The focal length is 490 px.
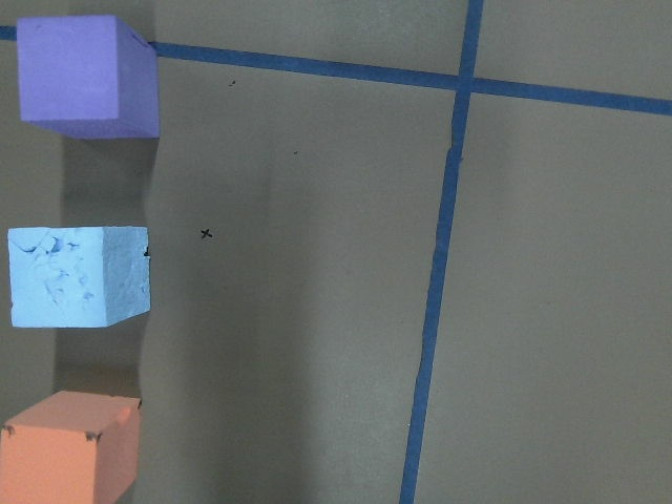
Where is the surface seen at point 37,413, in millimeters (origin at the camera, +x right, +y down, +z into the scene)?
(-191, 104, 308)

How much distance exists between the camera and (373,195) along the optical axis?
339mm

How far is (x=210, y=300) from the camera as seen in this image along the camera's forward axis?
346mm

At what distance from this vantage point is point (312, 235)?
1.120ft

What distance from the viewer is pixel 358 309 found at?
1.126ft

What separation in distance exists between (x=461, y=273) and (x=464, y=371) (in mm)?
69

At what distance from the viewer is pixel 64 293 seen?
11.36 inches

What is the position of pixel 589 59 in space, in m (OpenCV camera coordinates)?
(0.172, -0.130, 0.329)

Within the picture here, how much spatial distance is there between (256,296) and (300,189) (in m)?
0.082

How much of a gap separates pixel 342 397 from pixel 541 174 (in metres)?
0.209

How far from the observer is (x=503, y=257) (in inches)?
13.32

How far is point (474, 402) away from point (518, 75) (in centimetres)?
23.0

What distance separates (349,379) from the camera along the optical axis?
1.135ft

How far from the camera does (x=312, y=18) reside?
13.13 inches

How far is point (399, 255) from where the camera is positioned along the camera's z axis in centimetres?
34.0

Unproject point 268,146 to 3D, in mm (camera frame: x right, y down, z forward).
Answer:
(-48, -73, 339)

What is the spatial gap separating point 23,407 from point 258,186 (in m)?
0.238

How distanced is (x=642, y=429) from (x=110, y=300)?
1.212ft
